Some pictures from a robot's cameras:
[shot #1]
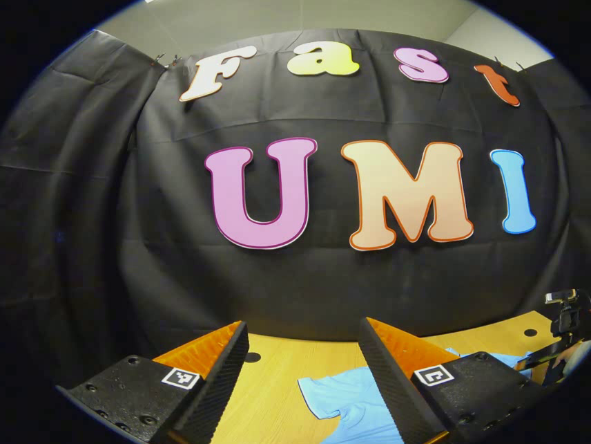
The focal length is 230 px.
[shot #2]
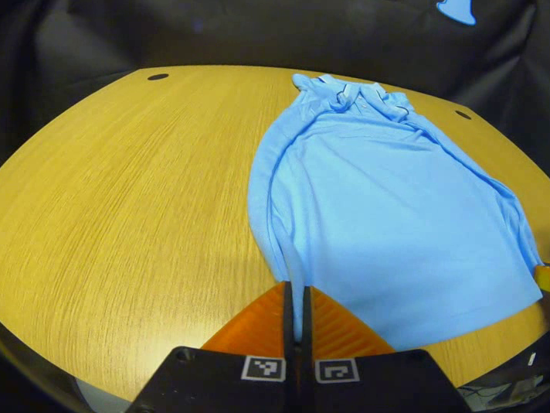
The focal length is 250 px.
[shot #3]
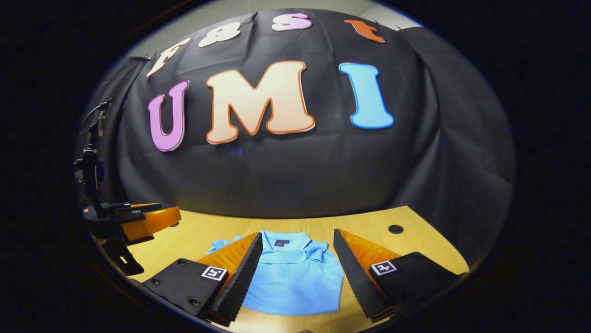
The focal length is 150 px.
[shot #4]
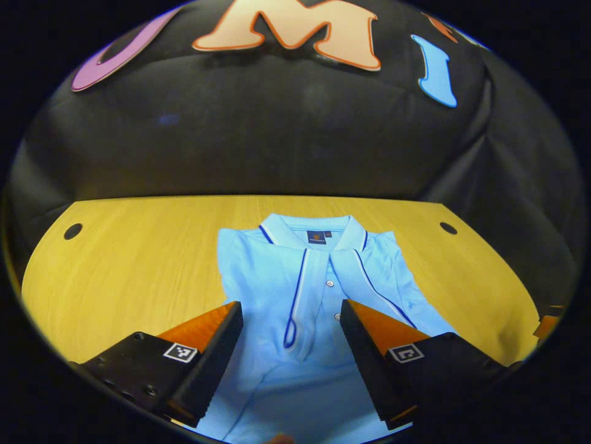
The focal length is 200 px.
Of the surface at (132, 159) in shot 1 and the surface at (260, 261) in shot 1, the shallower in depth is the surface at (260, 261) in shot 1.
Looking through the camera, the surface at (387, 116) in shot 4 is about 12.0 inches away.
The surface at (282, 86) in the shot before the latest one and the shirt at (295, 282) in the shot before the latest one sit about 23.0 inches from each other.
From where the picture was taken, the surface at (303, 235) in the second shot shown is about 7.2 inches away.
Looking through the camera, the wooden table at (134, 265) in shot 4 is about 7.2 inches away.
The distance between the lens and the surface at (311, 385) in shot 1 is 13.6 inches.
